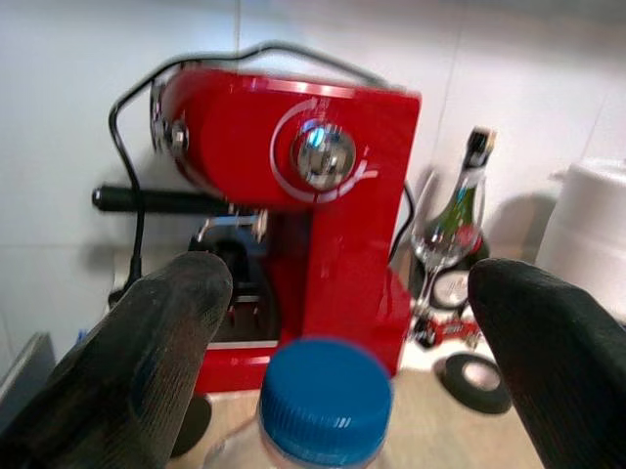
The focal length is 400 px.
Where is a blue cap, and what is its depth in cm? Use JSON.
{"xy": [325, 399], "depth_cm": 9.5}
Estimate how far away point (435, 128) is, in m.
0.560
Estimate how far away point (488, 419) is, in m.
0.383
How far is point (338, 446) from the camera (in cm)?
8.9
